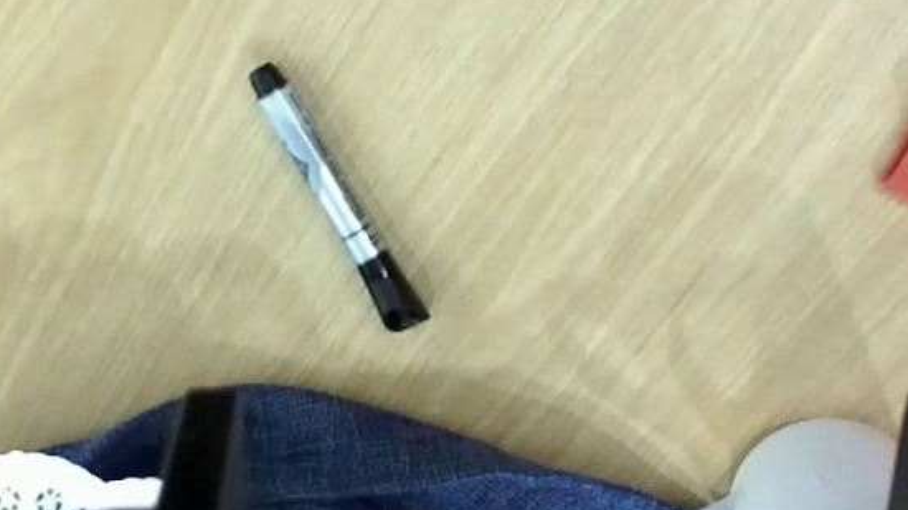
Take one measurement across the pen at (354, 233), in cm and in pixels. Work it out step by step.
Physical size ~ 13.4 cm
Edges: (255, 71), (411, 326)
Apparent size = sqrt((411 - 255)**2 + (326 - 71)**2) = 299 px
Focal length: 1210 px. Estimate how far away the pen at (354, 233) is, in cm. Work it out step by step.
Distance = focal length * physical size / apparent size = 1210 * 13.4 / 299 = 54.2 cm
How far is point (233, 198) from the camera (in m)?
0.561
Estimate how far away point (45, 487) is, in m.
0.512
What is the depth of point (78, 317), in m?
0.583
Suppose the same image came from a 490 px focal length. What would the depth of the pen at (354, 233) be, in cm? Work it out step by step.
Distance = focal length * physical size / apparent size = 490 * 13.4 / 299 = 22.0 cm
